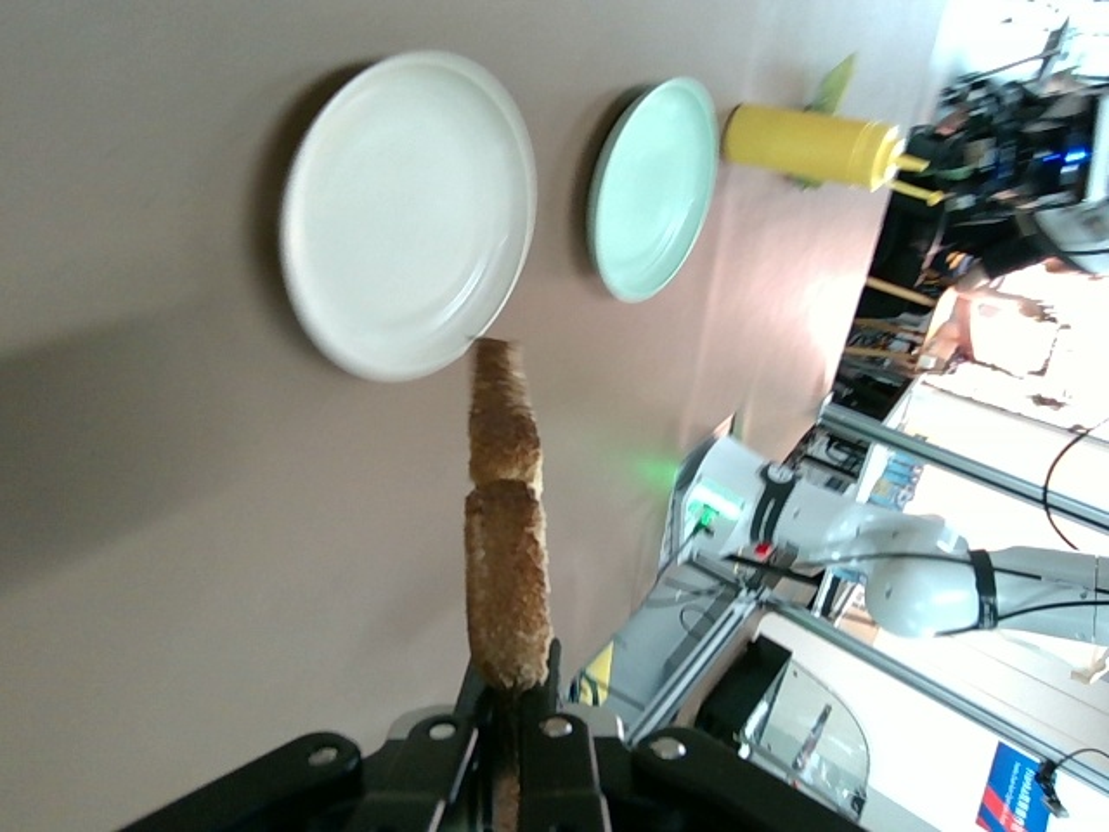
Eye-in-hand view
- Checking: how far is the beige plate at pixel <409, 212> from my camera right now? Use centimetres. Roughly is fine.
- Approx. 44 centimetres.
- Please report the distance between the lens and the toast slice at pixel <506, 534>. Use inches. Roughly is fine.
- Approx. 5 inches.
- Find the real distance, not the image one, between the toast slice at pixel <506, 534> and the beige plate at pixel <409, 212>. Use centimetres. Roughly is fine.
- Approx. 35 centimetres.
